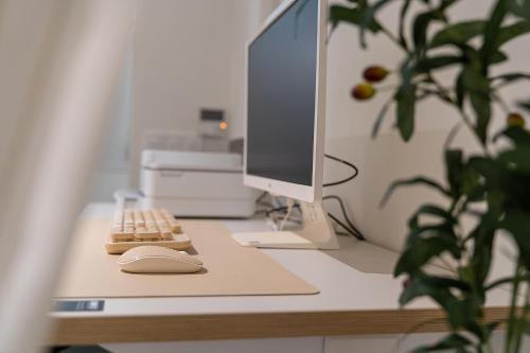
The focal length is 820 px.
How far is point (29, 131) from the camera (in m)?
0.860
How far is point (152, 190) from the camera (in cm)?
201.0
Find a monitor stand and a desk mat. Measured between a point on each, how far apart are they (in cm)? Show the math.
Monitor stand: pixel (296, 237), depth ≈ 160.2 cm
Desk mat: pixel (207, 282), depth ≈ 120.2 cm
Difference across the image ≈ 14.9 cm
Depth difference = 160.2 - 120.2 = 40.0 cm
Total distance = √(difference across the image² + depth difference²) = √(14.9² + 40.0²) = 42.7 cm
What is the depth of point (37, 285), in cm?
84.5
